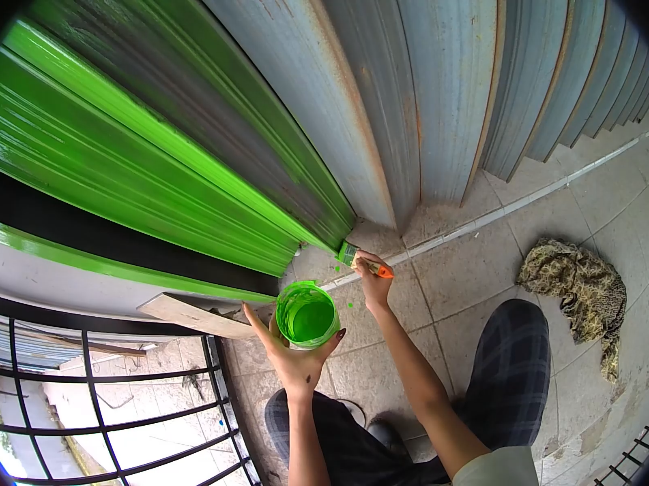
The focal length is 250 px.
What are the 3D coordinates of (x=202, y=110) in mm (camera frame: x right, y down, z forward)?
(-115, -126, 191)

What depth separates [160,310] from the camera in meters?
0.438

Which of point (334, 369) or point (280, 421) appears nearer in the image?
point (280, 421)

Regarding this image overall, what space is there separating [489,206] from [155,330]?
93.8 cm

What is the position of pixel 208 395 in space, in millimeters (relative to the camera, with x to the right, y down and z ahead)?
(-398, 520, 670)

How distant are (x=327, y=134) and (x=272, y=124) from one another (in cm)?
7.3

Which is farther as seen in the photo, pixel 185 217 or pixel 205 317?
pixel 205 317

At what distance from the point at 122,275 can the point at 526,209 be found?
0.886 meters

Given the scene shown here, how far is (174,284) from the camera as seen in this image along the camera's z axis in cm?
36.8

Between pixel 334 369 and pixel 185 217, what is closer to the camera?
pixel 185 217

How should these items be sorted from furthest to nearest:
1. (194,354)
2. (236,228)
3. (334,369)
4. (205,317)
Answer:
(194,354) > (334,369) > (205,317) > (236,228)

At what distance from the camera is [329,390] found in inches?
22.68

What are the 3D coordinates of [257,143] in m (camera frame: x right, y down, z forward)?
(-0.078, -0.116, 0.268)

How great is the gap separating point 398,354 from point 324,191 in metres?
0.319

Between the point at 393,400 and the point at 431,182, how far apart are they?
0.531m

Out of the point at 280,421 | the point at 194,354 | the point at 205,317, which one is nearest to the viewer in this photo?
the point at 280,421

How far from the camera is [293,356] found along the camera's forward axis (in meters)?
0.297

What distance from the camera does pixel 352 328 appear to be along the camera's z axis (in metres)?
0.606

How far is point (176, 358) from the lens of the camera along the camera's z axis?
759 millimetres

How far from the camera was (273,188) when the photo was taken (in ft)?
1.058

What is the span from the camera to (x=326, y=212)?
0.470 m

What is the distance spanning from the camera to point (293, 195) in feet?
1.195

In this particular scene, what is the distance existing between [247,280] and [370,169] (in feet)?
1.470
